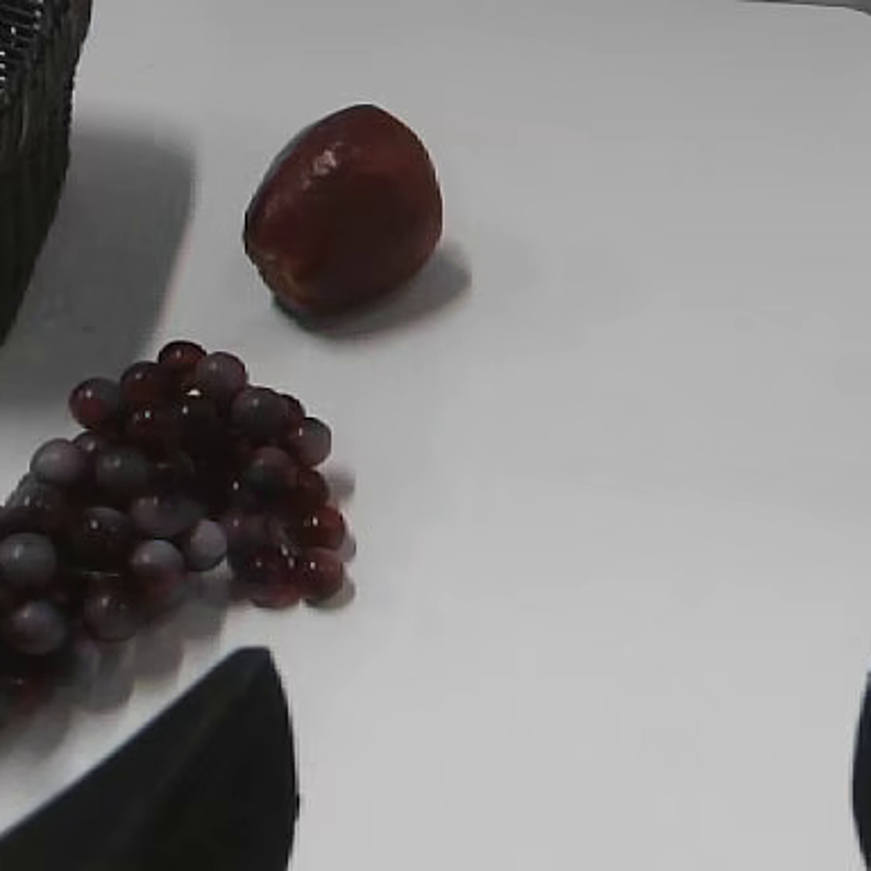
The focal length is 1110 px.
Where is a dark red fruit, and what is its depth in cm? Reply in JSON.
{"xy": [343, 205], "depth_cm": 45.2}
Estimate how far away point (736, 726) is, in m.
0.383
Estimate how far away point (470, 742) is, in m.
0.371
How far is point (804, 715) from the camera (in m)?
0.387
